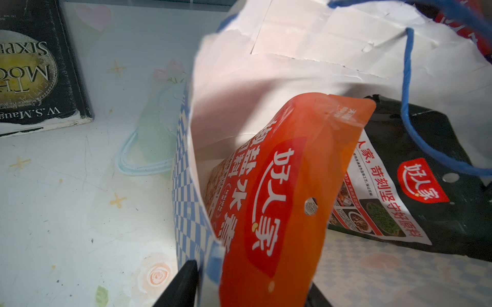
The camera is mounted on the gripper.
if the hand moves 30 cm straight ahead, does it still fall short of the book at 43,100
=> no
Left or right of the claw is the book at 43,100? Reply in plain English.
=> Confirmed: left.
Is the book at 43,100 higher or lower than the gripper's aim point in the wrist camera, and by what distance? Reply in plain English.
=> 5 cm up.
